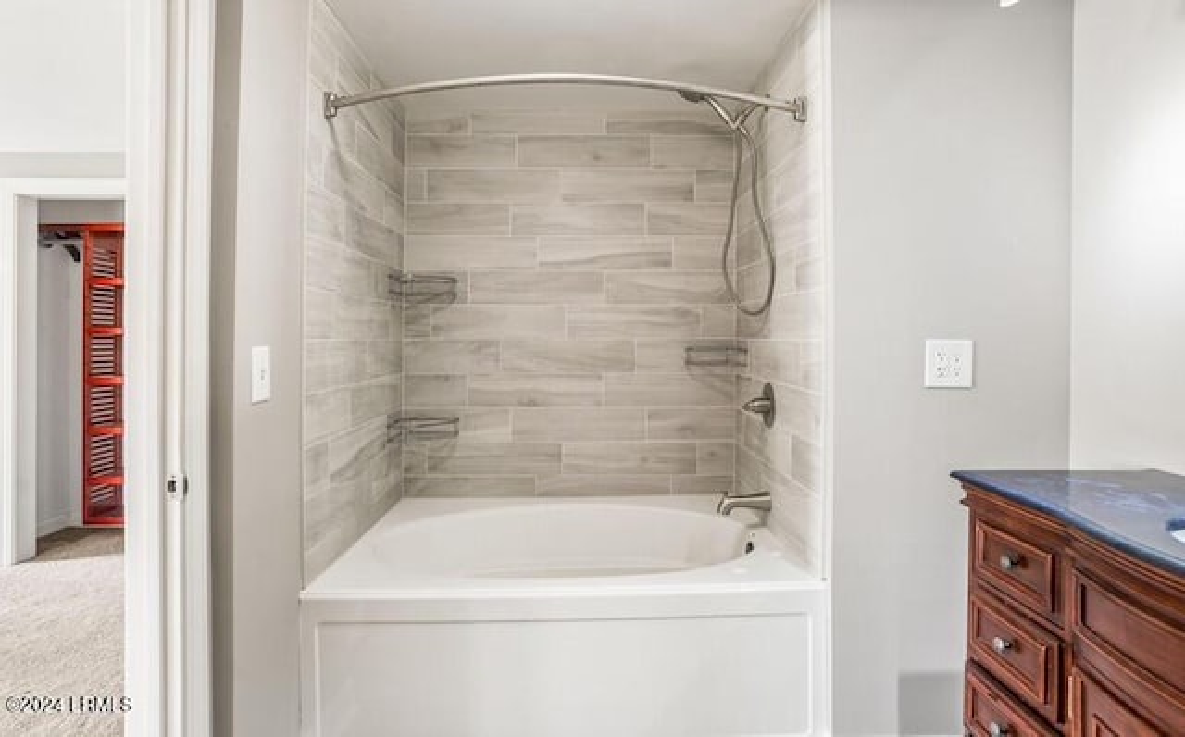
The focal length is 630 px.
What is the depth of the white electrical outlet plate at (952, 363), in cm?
176.6
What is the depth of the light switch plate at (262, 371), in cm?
148.7
